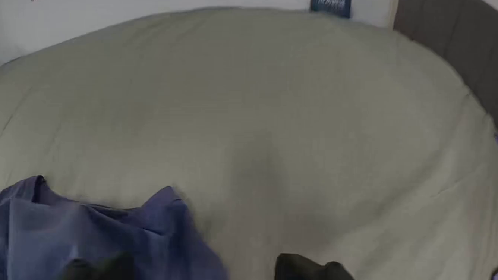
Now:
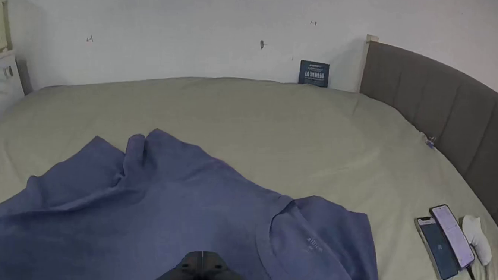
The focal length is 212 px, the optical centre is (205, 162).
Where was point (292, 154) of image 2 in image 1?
[300, 181]
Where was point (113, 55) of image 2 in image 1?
[62, 8]
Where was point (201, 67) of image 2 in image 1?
out of view
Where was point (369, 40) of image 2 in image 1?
out of view
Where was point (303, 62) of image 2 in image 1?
out of view
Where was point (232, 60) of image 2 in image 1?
out of view
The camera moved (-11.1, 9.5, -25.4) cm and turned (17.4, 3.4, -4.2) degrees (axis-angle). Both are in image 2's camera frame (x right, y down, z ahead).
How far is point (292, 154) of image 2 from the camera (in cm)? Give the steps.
Same point in image 1: (300, 181)
Lens distortion: too large to triangulate
Estimated depth: about 43.1 cm
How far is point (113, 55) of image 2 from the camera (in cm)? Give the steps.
Same point in image 1: (62, 8)
Lens distortion: too large to triangulate
Estimated depth: about 103.5 cm
